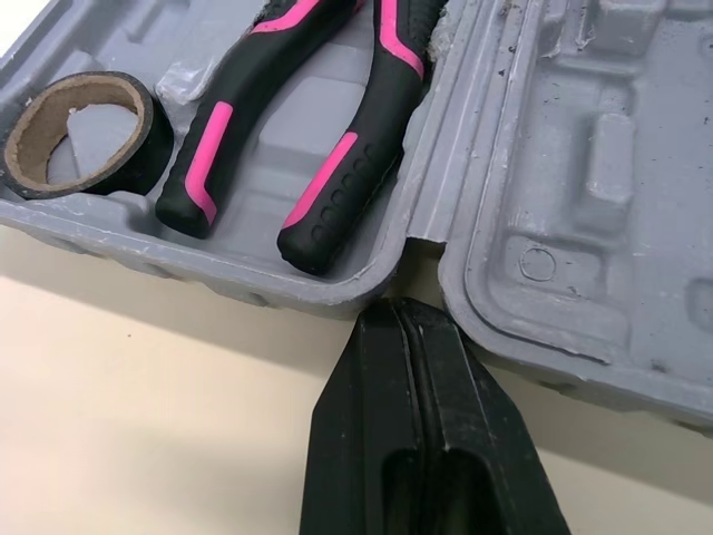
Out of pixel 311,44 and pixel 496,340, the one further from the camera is pixel 311,44.
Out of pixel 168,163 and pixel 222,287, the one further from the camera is pixel 168,163.
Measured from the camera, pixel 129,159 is 10.6 cm away.
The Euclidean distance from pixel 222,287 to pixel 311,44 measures 7.3 cm.
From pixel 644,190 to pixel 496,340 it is 6.0 cm.
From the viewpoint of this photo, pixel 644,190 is 10.1 cm away.
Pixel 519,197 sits 9.9 cm from the camera.
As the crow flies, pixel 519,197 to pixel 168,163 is 8.9 cm.
